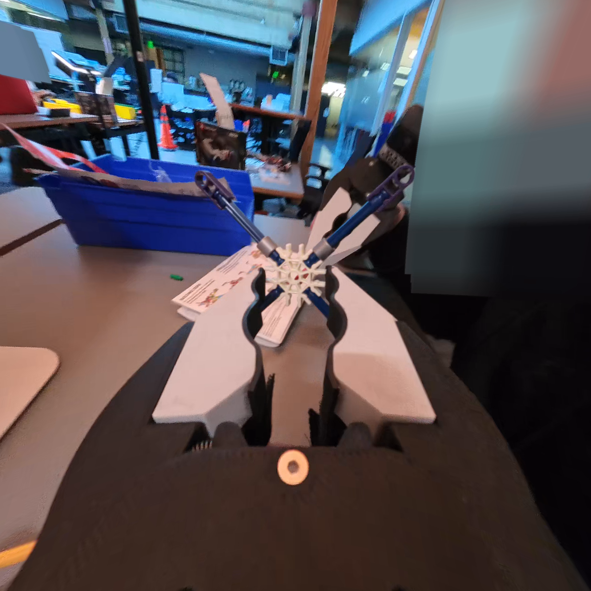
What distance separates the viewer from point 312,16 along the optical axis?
4719mm

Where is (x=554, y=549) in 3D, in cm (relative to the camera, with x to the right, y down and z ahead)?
(16.9, 16.5, 16.1)

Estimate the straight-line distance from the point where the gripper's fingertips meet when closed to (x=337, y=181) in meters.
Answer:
0.196

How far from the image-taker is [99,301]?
313 millimetres

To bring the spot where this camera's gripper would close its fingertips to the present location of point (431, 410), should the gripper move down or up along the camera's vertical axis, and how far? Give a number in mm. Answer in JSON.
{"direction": "down", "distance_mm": 45}

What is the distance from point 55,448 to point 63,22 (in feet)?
25.924

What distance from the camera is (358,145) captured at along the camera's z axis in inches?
79.18

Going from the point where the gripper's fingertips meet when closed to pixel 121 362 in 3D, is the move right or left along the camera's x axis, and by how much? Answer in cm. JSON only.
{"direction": "left", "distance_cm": 17.6}

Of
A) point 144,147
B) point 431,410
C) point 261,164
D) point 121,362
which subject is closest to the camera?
point 431,410

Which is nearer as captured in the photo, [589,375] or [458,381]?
[458,381]

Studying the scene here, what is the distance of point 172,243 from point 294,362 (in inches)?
11.70

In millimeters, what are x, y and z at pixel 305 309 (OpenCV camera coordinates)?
(14, 21, 361)

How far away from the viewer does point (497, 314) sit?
0.910ft

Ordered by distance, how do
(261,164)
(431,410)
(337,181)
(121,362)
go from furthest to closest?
(261,164) → (337,181) → (121,362) → (431,410)

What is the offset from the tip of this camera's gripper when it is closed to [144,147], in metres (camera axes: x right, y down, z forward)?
(-2.105, -2.038, 3.298)

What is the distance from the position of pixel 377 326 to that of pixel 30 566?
9.5 centimetres

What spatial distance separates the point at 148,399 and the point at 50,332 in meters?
0.300

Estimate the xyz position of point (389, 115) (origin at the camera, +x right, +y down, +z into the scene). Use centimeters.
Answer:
(154.5, -297.1, 408.8)

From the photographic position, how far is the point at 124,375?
24.1 centimetres

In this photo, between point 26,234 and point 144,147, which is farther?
point 144,147

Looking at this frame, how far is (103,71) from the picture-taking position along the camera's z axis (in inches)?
91.65

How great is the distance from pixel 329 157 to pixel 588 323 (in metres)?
5.479

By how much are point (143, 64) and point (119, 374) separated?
146.4 centimetres

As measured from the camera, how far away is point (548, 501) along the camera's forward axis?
193mm

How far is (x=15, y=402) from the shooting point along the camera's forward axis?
20.4 cm

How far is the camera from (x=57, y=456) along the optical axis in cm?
18.3

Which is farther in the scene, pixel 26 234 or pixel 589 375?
pixel 26 234
